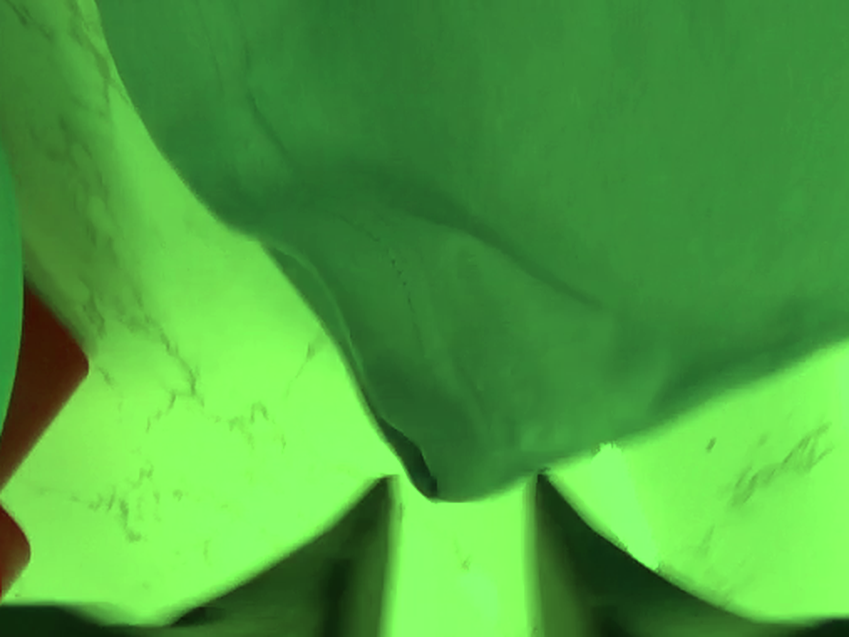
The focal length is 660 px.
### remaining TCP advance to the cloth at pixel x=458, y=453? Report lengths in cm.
Roughly 2 cm.

